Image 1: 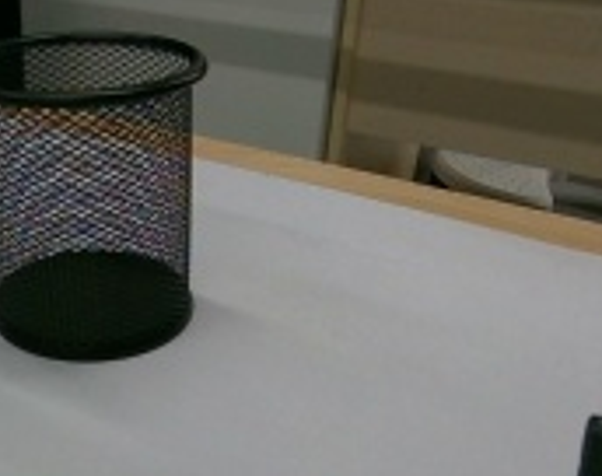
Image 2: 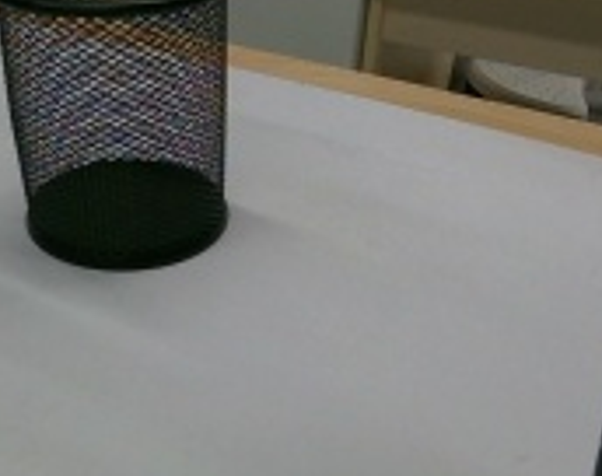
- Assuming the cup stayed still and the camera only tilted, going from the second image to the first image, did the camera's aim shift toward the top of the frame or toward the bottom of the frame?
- Toward the top of the frame
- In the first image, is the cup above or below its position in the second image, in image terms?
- Below
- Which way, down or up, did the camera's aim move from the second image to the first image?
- Up
